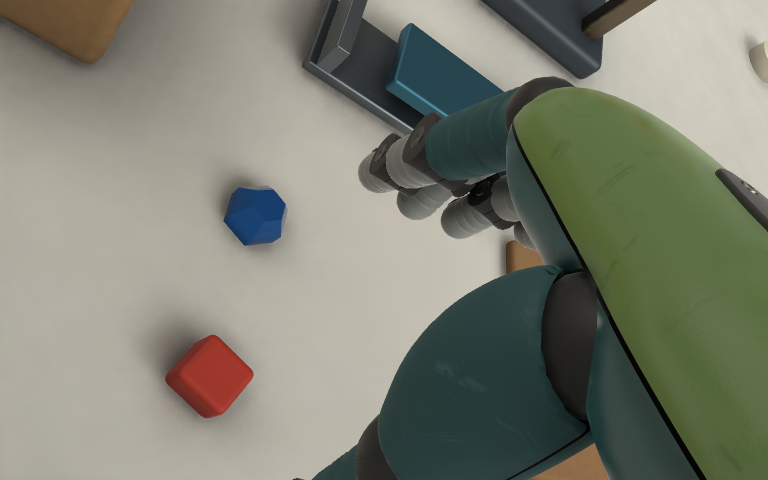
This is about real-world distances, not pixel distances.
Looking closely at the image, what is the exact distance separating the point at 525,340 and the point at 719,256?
0.090ft

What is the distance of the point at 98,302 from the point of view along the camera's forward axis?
0.835 feet

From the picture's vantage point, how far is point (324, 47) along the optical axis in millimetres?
340

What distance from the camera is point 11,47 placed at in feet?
0.869

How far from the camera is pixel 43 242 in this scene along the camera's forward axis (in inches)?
9.83

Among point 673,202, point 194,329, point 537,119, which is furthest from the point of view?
point 194,329

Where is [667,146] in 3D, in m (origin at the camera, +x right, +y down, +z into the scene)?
(0.046, -0.015, 0.110)

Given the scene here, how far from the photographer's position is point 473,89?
0.379 m

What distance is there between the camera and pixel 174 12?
31.3 centimetres

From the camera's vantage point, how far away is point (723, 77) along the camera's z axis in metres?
0.654

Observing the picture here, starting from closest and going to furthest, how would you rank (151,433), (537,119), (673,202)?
1. (673,202)
2. (537,119)
3. (151,433)

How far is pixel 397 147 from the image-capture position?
7.64 inches

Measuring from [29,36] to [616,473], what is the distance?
27.4 cm

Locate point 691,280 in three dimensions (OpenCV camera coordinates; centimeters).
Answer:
(3.8, 0.5, 8.5)

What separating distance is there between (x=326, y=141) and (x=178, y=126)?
76 mm

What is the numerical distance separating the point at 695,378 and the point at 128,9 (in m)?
0.262

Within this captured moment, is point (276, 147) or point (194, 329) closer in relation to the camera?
point (194, 329)

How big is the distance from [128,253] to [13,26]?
10.0 cm

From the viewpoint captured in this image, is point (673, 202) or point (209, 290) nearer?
point (673, 202)

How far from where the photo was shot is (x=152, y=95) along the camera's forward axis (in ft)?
0.964

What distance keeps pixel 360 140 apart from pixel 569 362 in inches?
10.75

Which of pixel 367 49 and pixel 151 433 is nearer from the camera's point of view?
pixel 151 433

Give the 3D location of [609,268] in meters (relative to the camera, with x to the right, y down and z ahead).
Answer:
(0.031, 0.004, 0.094)
